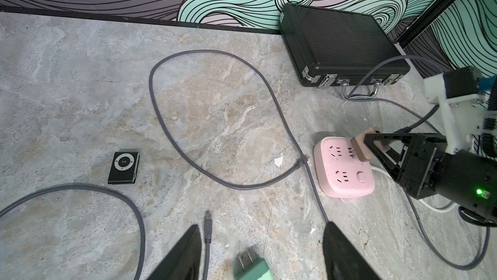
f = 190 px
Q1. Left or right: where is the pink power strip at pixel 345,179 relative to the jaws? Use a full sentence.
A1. In this image, the pink power strip at pixel 345,179 sits on the gripper's right.

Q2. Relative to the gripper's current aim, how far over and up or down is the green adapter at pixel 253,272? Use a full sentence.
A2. In the plane perpendicular to the gripper's axis, the tool must move to align with the green adapter at pixel 253,272 by 10 mm to the left and 174 mm down.

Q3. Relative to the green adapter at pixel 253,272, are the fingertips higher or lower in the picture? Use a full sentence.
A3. The fingertips are higher in the picture.

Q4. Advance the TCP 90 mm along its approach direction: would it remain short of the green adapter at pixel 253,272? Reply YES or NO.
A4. NO

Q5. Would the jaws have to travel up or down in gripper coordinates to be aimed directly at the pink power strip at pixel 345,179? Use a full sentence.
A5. For pointing at the pink power strip at pixel 345,179, the required vertical shift in the end effector's frame is down.

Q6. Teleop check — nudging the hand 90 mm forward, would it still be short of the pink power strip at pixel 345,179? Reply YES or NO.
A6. YES

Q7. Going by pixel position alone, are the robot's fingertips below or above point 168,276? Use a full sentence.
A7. In the shot, the robot's fingertips are above point 168,276.

